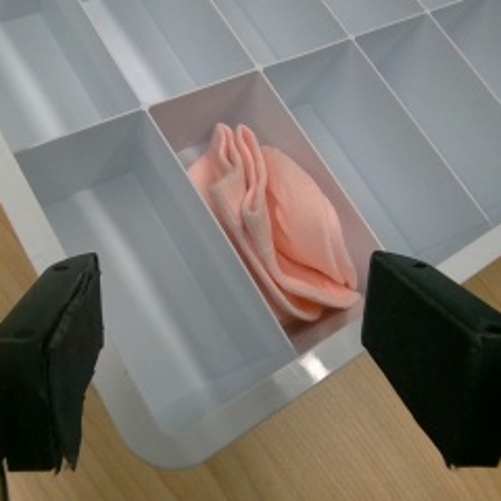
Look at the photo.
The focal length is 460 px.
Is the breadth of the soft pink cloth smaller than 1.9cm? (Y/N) N
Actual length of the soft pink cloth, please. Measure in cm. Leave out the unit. 9.8
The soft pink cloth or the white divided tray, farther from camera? white divided tray
